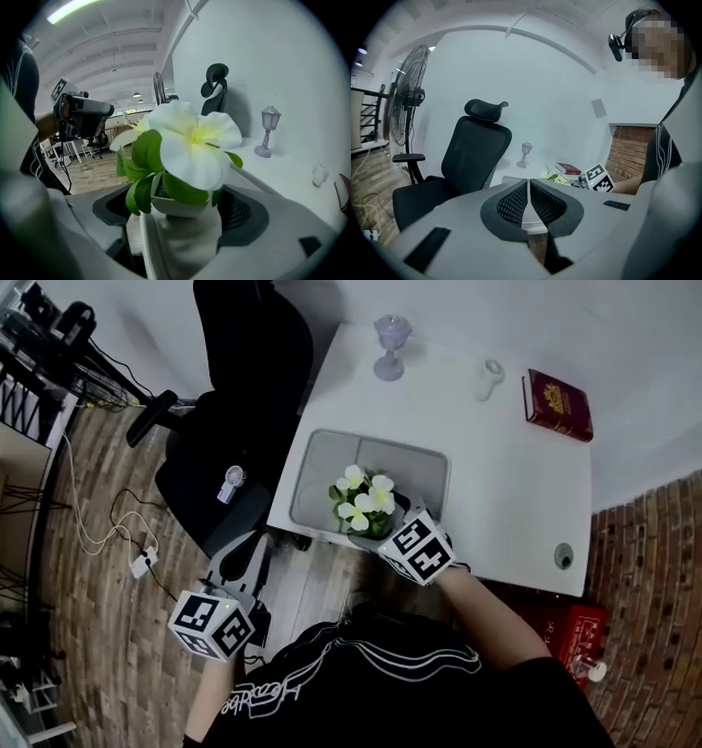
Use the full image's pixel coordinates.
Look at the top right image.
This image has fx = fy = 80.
Question: What's the depth to point (592, 112)?
Answer: About 82.5 cm from the camera.

Question: Could you work out the distance between point (539, 129) and point (482, 108)?
Answer: They're about 49.7 cm apart.

Question: How far back from the lens is point (541, 99)?
Answer: 70.4 cm.

Question: In this picture, how far from the camera is point (567, 74)?
Answer: That's 71.0 cm.

Question: Please tell me the depth of point (539, 129) as seen from the camera.
Answer: The camera is 73.8 cm from point (539, 129).

Question: Give the depth of point (501, 170) relative to the camera.
Answer: Looks like 44.6 cm.

